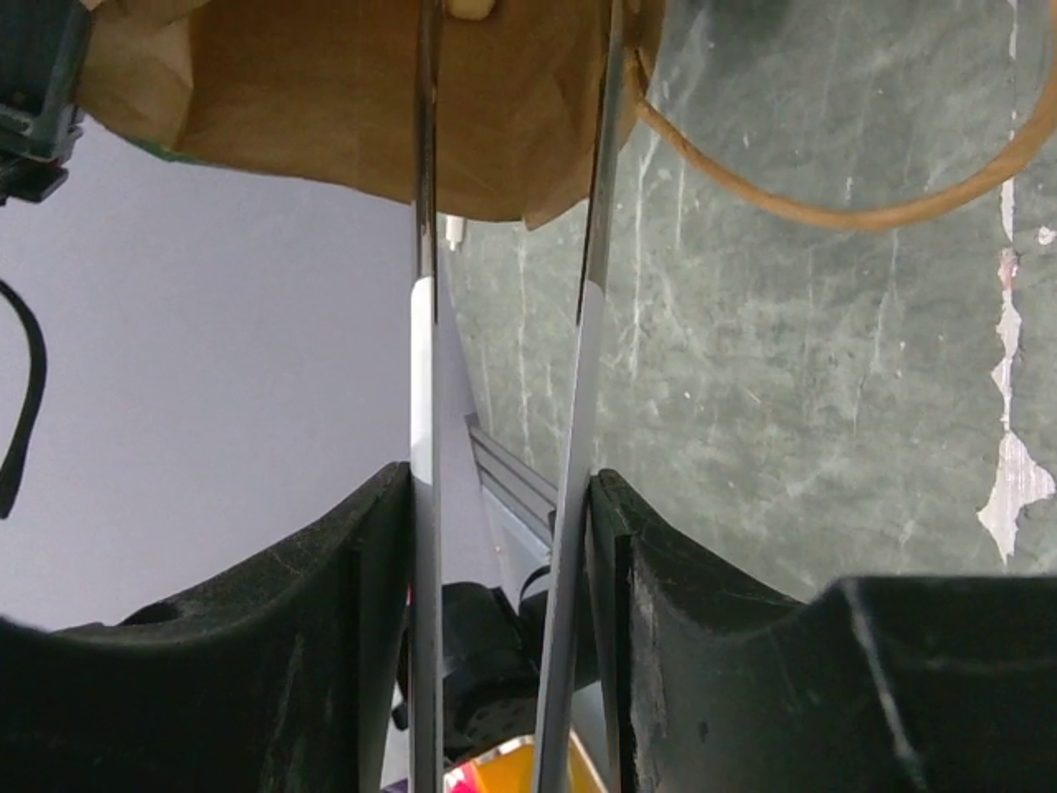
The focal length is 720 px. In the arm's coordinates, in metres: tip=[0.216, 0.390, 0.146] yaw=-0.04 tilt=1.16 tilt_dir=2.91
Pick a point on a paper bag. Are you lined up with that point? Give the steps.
Paper bag: pixel (263, 86)
Where the gripper would land if lowered straight down: (969, 333)
Gap right in the image ~ -0.135 m
Gap up in the image ~ 0.046 m
Image right, in the arm's axes = (cos(yaw), sin(yaw)) = (cos(-0.04), sin(-0.04)) = (0.999, -0.040)
Image up, in the arm's axes = (-sin(yaw), cos(yaw)) = (0.040, 0.999)
Move = gap right * image right + gap up * image up = -0.135 * (0.999, -0.040) + 0.046 * (0.040, 0.999) = (-0.133, 0.051) m
New position = tip + move = (0.216, 0.390) + (-0.133, 0.051) = (0.083, 0.441) m
Length of the move = sqrt((-0.133)**2 + 0.051**2) = 0.142 m
Lined up (within 0.02 m)? 0.142 >= 0.02, so no
